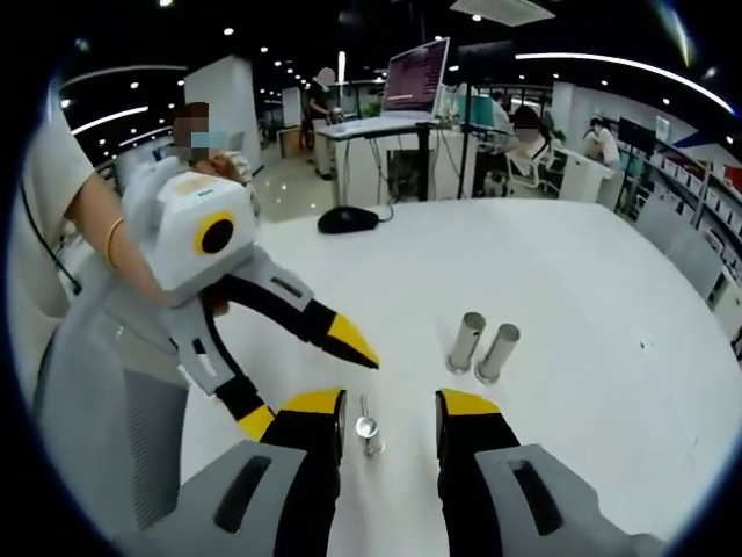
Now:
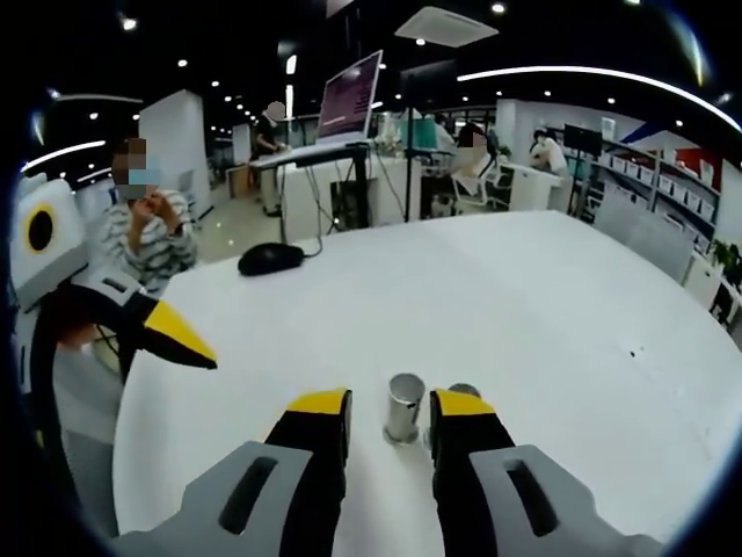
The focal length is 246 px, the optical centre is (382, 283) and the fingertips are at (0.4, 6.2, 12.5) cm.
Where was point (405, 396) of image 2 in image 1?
[473, 325]
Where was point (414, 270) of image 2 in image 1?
[473, 244]
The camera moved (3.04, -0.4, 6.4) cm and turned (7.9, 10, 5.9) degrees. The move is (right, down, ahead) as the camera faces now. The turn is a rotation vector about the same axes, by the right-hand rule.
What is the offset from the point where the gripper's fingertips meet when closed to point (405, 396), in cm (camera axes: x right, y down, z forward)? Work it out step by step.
In image 1: (473, 325)
Lens distortion: too large to triangulate
Depth: about 11.5 cm
Right of the camera: about 1.1 cm
Down from the camera: about 5.7 cm
Offset = (right, down, depth) - fingertips = (1.1, 5.7, 11.5) - (0.4, 6.2, 12.5) = (0.7, -0.5, -1.0) cm
Is that point where the fingertips would close? yes
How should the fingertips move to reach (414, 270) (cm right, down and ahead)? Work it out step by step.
In image 1: (473, 244)
Lens distortion: small
With the camera's turn undone = (473, 244) rotated by (-7.9, -10, -5.9) degrees = (423, 273)
Disparity in x = 423 - 414 = 9 px, too small to triangulate
Depth: about 34.7 cm
Right of the camera = (x - centre x) * depth / focal length = (414 - 382) * 34.7 / 246 = 4.5 cm
Down from the camera = (y - centre y) * depth / focal length = (270 - 283) * 34.7 / 246 = -1.8 cm
Offset = (right, down, depth) - fingertips = (4.5, -1.8, 34.7) - (0.4, 6.2, 12.5) = (4.1, -8.0, 22.2) cm
Is that point where the fingertips would close? no
